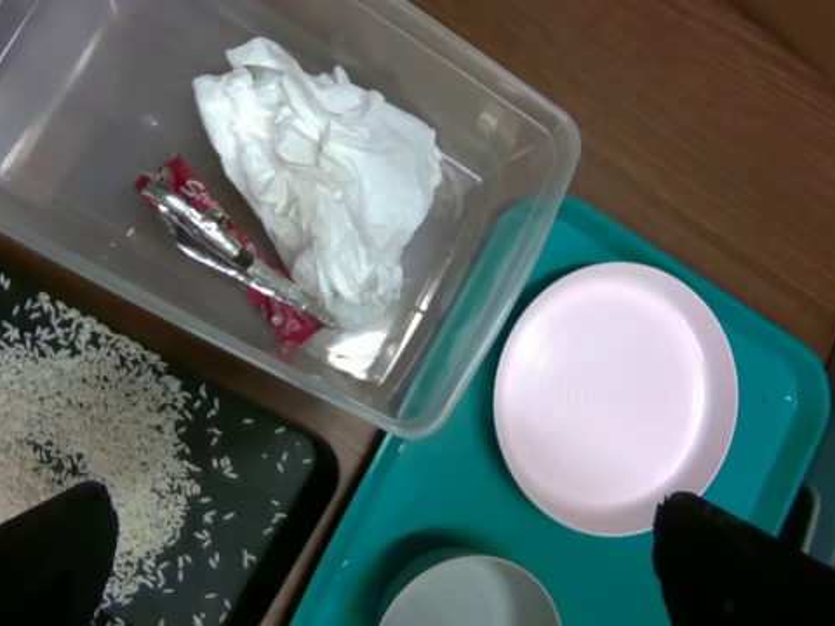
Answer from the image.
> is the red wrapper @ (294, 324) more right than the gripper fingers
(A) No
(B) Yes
A
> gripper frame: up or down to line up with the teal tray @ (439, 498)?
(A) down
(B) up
A
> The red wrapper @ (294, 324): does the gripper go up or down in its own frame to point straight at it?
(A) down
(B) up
A
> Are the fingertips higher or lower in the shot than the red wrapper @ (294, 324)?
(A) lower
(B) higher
A
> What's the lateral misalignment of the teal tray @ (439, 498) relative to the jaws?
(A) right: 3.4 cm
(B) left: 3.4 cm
A
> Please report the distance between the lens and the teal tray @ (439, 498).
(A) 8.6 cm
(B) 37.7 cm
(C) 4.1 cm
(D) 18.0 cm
B
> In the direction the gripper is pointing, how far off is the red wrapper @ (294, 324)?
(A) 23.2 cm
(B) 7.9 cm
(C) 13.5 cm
A
